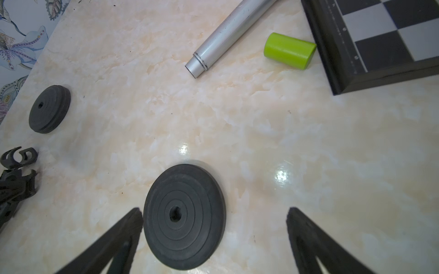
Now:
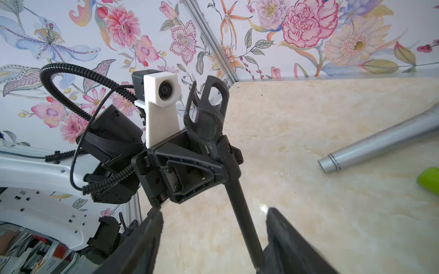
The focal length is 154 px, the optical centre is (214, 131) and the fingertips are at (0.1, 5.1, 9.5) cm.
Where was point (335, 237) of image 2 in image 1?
[213, 140]
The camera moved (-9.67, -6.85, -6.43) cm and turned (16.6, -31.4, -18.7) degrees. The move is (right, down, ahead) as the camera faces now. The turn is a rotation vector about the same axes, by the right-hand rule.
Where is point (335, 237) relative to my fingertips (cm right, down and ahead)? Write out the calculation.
Same point in image 1: (213, 140)
Lens distortion: small
With the camera's turn undone = (213, 140) rotated by (-16.6, 31.4, 18.7) degrees = (296, 208)
Shift in x = 296 - 335 = -39 px
Pixels from centre = 296 - 214 = 82 px
Depth = (focal length * move right - pixels from centre * move ahead) / shift = (154 * (-9.67) - 82 * (-6.43)) / (-39) = (-1489.18 - (-527.26)) / (-39) = -961.92 / (-39) = 24.7 cm
Right of the camera: about 19.5 cm
Down from the camera: about 15.9 cm
Offset = (right, down, depth) - fingertips = (19.5, 15.9, 24.7) - (0.1, 5.1, 9.5) = (19.4, 10.8, 15.2) cm
Between the fingers? no
